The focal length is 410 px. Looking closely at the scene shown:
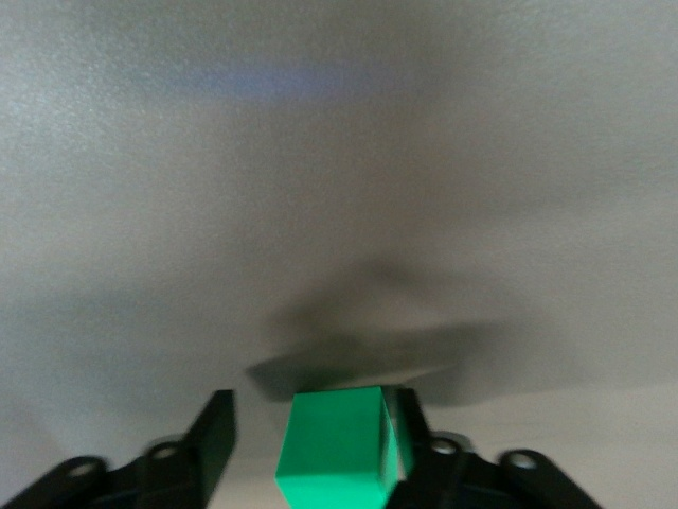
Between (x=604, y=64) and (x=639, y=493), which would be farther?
(x=639, y=493)

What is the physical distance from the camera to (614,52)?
0.314ft

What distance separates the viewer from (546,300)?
0.438 ft

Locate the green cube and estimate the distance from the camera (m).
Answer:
[339,451], 0.142 m

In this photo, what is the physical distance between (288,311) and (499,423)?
0.098 m

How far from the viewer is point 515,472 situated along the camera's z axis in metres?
0.100

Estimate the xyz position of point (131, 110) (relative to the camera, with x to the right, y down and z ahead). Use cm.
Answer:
(-5.9, -4.1, 11.5)

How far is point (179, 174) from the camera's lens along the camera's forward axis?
123 mm

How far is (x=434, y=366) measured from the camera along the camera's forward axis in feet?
0.504

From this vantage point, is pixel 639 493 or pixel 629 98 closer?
pixel 629 98

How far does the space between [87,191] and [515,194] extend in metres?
0.131

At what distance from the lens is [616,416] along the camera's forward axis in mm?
157

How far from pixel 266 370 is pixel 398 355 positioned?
0.053 m

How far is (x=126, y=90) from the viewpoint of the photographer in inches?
4.40

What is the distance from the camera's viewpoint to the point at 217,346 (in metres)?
0.159

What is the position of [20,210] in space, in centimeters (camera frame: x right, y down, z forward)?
(-10.7, -1.5, 13.6)

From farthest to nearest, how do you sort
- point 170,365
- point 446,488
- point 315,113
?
point 170,365
point 315,113
point 446,488

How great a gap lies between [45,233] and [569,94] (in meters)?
0.167
